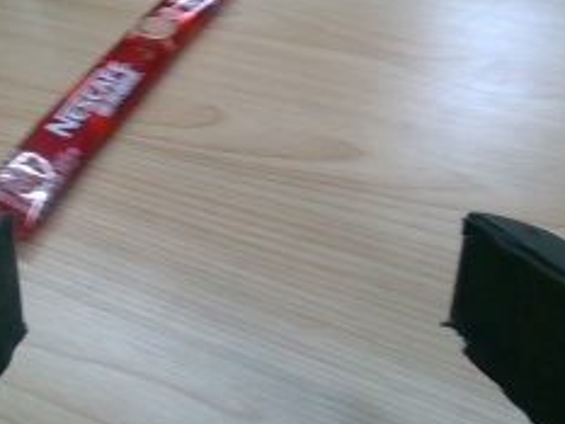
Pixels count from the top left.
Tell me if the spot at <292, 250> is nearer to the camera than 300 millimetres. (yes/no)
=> yes
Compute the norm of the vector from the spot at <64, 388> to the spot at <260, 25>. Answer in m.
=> 0.165 metres
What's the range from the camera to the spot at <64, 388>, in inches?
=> 5.1 inches
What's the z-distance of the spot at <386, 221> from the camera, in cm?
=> 16.9 centimetres
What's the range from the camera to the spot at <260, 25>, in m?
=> 0.225 metres
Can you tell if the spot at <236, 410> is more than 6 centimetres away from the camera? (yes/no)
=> yes
